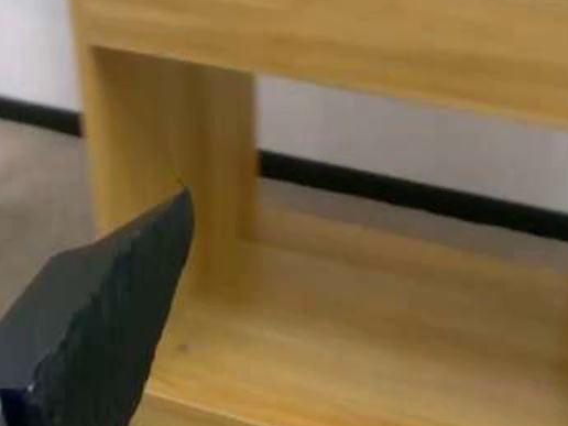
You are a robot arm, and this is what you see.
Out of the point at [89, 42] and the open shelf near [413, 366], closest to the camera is the point at [89, 42].
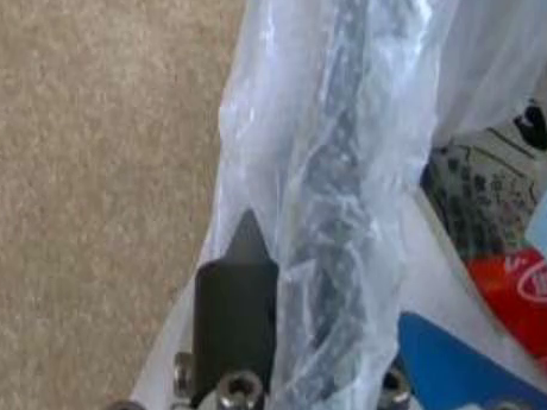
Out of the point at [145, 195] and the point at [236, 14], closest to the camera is the point at [145, 195].
